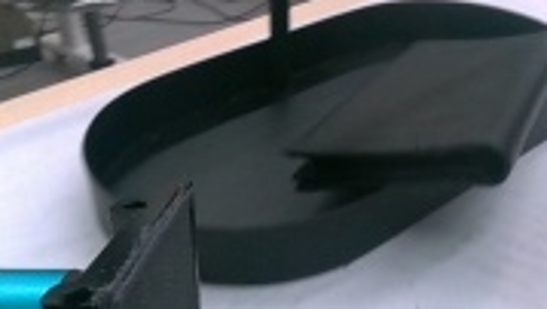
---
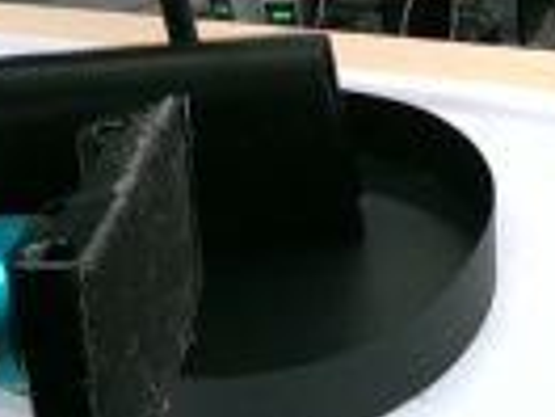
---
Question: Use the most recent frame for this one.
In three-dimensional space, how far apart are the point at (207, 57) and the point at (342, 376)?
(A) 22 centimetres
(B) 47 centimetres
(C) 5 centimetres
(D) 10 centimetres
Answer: (D) 10 centimetres

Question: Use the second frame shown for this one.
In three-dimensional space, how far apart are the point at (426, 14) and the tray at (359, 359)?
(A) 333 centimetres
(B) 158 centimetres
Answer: (B) 158 centimetres

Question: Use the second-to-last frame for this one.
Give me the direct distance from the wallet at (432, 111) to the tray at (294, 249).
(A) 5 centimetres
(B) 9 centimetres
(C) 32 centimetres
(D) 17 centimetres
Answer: (B) 9 centimetres

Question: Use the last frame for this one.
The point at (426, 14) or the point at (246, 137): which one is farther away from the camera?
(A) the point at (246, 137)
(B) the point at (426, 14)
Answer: (B) the point at (426, 14)

